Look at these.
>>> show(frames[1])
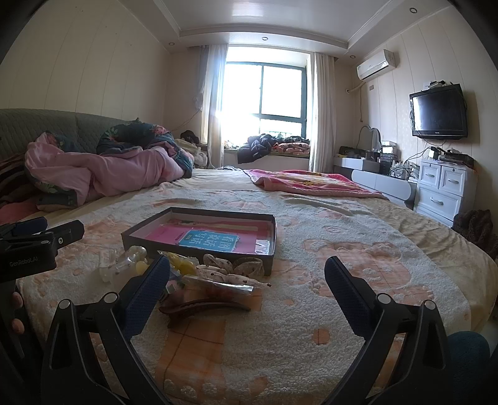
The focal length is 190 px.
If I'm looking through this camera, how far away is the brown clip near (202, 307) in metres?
Approximately 0.19 m

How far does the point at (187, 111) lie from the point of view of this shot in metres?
Approximately 2.77 m

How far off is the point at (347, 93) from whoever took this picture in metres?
Approximately 2.61 m

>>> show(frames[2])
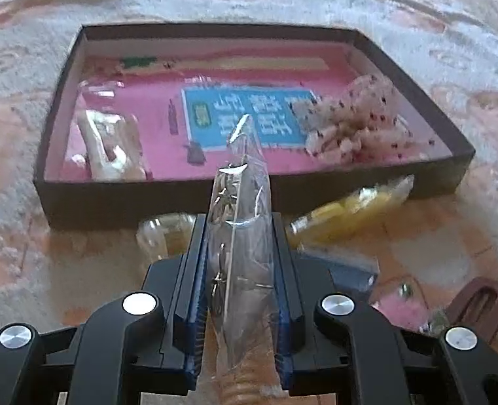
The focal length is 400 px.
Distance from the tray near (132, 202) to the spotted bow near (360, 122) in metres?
Approximately 0.19 m

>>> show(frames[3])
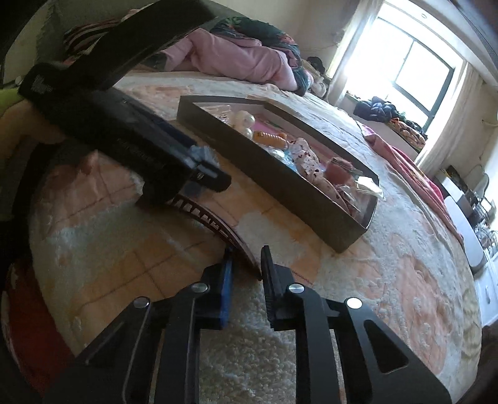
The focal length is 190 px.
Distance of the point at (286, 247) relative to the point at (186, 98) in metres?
Approximately 0.26 m

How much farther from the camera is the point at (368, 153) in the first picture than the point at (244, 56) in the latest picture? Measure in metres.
1.56 m

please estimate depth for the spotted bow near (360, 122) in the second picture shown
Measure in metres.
Approximately 0.30 m

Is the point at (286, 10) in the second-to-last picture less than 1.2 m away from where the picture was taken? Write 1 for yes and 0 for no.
1

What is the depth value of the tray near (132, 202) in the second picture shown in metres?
Approximately 0.22 m

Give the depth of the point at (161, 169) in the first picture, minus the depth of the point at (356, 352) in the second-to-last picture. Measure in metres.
0.95 m

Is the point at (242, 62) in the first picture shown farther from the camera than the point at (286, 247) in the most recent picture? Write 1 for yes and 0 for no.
1

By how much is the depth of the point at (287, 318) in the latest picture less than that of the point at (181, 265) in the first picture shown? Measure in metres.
0.19 m

